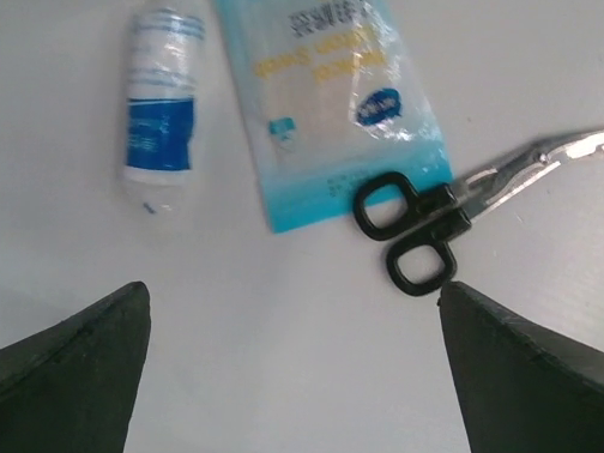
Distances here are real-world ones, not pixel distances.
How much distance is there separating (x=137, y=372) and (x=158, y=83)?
15.0 cm

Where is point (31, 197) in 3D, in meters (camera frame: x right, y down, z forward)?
(-0.154, -0.017, 0.293)

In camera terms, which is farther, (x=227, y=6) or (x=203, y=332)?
(x=203, y=332)

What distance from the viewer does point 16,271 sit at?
0.985 ft

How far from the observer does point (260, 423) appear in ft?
0.938

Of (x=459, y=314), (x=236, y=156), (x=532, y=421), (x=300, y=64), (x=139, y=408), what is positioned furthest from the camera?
(x=139, y=408)

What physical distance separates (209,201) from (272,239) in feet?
0.129

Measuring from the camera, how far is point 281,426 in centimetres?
28.4

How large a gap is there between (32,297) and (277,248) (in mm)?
150

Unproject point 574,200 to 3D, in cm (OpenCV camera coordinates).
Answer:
(13.1, -1.2, 24.7)

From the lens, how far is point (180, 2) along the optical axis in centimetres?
24.8

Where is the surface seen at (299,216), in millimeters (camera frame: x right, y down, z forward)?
(-2, -5, 268)

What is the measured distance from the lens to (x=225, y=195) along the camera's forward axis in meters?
0.274

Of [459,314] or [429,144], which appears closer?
[459,314]

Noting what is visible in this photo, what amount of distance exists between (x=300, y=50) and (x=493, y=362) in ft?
0.598

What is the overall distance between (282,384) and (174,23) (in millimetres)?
191

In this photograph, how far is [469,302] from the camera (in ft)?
0.413

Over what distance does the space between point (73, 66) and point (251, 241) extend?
0.444 ft

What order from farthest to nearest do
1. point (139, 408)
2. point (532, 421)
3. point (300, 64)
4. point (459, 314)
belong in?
point (139, 408) > point (300, 64) > point (459, 314) > point (532, 421)

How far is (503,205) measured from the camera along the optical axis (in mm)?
252

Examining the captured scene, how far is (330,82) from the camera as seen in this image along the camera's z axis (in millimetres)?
248

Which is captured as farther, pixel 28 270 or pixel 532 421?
pixel 28 270

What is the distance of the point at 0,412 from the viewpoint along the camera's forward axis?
75mm
